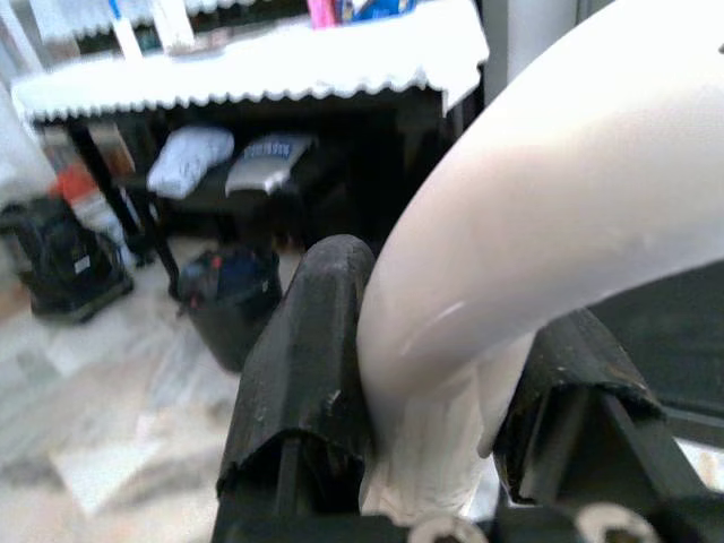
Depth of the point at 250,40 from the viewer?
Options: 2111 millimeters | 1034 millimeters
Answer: 1034 millimeters
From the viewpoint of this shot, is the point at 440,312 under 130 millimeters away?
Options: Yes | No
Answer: Yes
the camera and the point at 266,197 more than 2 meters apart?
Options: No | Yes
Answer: No
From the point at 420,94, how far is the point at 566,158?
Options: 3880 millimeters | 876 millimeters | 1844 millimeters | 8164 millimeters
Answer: 876 millimeters
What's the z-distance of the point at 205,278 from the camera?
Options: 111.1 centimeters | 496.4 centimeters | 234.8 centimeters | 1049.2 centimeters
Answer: 111.1 centimeters
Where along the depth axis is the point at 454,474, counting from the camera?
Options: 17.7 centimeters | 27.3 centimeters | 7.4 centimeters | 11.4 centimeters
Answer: 7.4 centimeters
